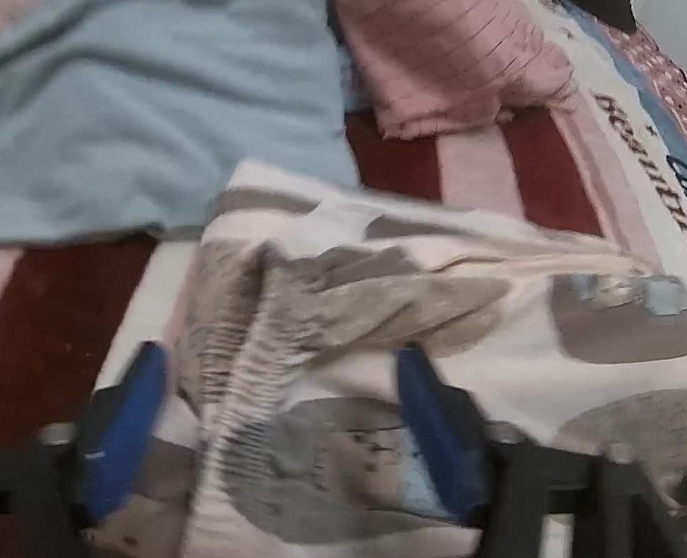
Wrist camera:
### distance camera the point at (x=285, y=530)
Report lengths in centimeters. Answer in JSON.
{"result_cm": 11.1}

### Is it the light blue cloth seen at (x=104, y=102) or the pink checked quilt seen at (x=437, y=4) that's farther from the camera? Answer in JSON.
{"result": "pink checked quilt"}

### Depth of the point at (x=542, y=264) minus depth of the pants seen at (x=354, y=325)? Report lengths in centimeters. Answer in JSON.
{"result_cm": 3.0}

### the depth at the point at (x=156, y=552)? Report lengths in centimeters. Answer in JSON.
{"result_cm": 10.8}

### Would the point at (x=516, y=194) be farther from the viewpoint than the point at (x=30, y=320)? Answer in JSON.
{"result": true}

